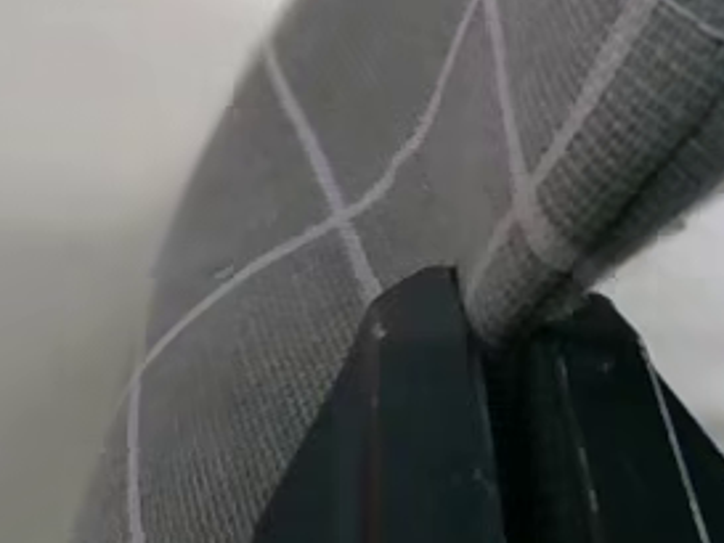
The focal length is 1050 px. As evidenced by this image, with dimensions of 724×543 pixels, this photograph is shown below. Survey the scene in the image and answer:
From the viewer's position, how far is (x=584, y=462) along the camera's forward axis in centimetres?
6.5

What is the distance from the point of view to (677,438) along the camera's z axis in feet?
0.217

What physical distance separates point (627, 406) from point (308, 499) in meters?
0.021

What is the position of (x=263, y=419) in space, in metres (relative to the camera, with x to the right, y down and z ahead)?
(-0.010, 0.015, 0.109)

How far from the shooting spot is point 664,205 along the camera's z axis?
0.239 feet

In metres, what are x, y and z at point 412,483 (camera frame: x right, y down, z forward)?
(0.003, 0.013, 0.063)

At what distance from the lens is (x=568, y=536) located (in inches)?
2.47

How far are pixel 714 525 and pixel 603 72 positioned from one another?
0.031m

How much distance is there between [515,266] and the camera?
0.075m

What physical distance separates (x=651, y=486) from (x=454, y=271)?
0.025m

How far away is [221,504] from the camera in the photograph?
0.103 metres

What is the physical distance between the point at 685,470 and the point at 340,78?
96 millimetres

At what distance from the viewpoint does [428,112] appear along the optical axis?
0.120 metres

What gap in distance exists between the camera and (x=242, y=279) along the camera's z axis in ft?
0.459

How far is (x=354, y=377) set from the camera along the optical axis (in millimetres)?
71

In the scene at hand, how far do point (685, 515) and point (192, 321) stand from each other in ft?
0.312

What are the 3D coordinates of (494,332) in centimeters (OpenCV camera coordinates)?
(1.0, 0.4, 7.6)
